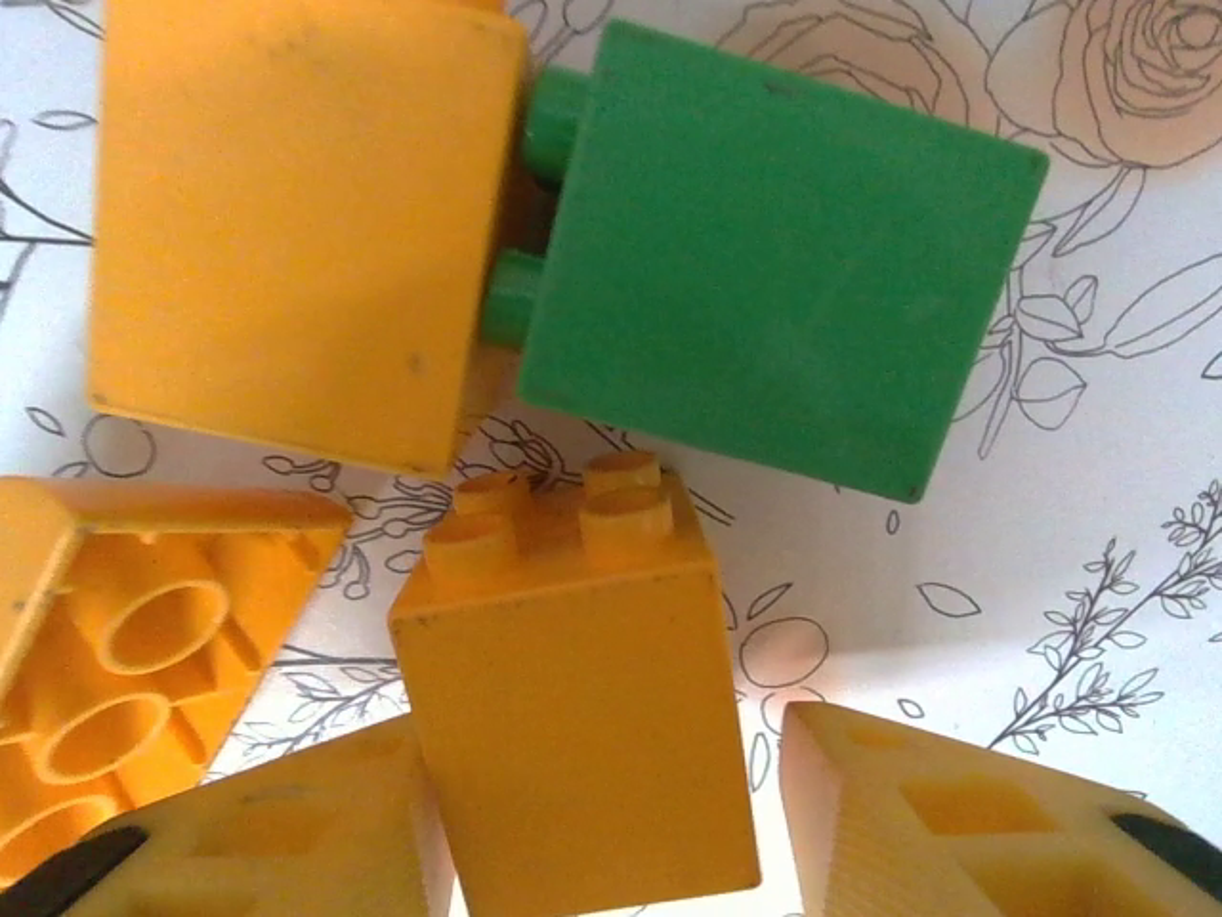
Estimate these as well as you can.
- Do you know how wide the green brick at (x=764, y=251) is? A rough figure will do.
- approx. 4 cm
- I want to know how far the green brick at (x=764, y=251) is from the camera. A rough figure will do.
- approx. 6 cm
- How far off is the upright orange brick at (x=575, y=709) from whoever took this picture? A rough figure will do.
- approx. 7 cm
